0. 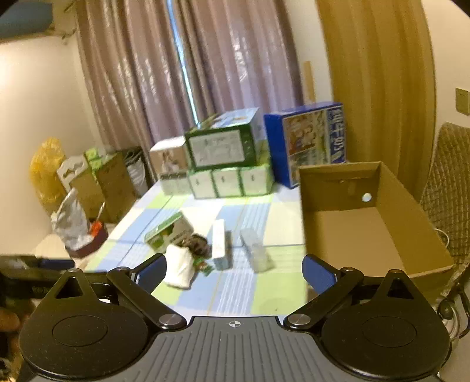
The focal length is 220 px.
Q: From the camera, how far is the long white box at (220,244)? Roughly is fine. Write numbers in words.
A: Forty-six centimetres.
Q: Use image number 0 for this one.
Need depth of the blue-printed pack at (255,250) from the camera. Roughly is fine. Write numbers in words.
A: Forty-one centimetres.
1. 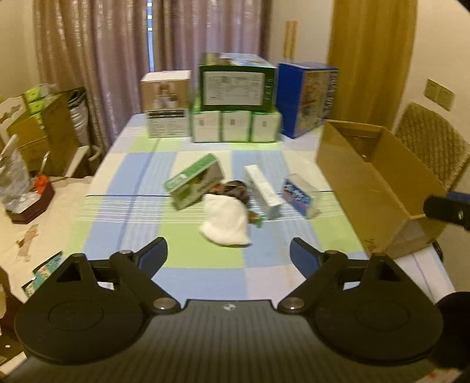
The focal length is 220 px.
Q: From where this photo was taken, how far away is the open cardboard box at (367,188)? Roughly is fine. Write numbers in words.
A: Thirty-five centimetres.
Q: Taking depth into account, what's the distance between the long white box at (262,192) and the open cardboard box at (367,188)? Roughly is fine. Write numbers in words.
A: Twenty-one centimetres.
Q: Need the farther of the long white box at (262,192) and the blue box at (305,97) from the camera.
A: The blue box.
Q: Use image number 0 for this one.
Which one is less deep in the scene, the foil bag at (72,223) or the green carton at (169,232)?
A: The green carton.
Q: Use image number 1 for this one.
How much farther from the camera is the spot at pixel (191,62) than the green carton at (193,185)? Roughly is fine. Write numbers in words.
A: Ninety-three centimetres.
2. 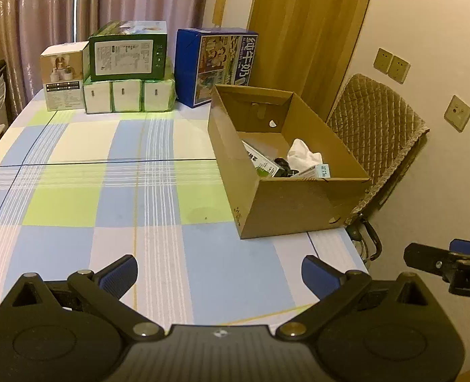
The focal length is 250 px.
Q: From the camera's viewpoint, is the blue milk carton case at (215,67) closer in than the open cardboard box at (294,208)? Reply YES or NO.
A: NO.
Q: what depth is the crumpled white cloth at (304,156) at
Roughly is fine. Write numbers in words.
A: Fifty-two centimetres.
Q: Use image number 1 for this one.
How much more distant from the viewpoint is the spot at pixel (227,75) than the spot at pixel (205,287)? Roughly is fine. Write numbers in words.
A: Twenty centimetres.
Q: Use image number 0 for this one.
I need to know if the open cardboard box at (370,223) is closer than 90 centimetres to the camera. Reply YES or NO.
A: YES.
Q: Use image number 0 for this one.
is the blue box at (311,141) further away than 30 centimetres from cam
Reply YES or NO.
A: YES.
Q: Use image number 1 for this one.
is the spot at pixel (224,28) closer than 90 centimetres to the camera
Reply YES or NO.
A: NO.
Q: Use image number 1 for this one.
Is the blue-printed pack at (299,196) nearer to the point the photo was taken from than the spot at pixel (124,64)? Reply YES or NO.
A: YES.
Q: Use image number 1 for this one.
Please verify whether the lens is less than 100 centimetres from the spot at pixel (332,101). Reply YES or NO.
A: YES.
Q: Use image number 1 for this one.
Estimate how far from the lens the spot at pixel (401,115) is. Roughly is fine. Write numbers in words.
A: Seventy-eight centimetres.
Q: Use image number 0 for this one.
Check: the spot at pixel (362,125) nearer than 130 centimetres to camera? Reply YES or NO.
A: YES.
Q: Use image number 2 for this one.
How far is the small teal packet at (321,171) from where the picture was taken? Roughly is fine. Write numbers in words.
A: Thirty-eight centimetres.
